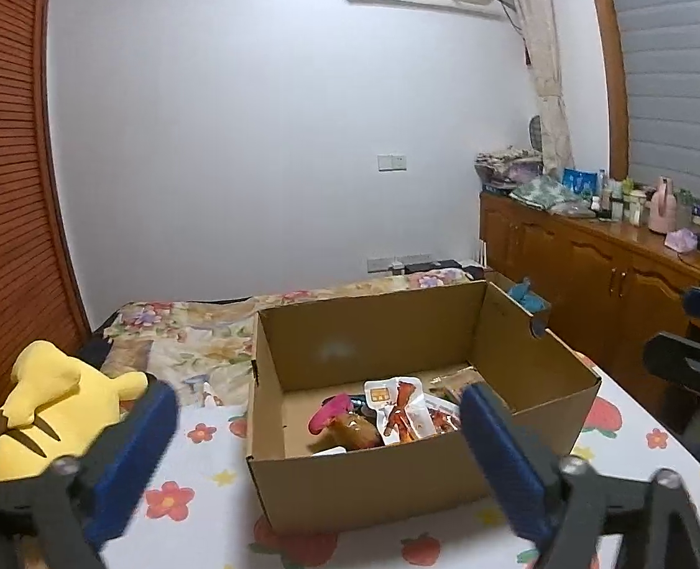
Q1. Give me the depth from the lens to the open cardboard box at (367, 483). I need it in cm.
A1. 26.3 cm

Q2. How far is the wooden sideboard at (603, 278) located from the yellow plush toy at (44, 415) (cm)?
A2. 186.0 cm

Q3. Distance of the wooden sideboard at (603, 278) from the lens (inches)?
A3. 53.9 in

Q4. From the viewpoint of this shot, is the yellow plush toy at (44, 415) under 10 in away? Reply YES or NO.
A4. NO

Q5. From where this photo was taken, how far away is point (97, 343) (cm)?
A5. 103.7 cm

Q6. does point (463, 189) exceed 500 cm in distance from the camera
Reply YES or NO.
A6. NO

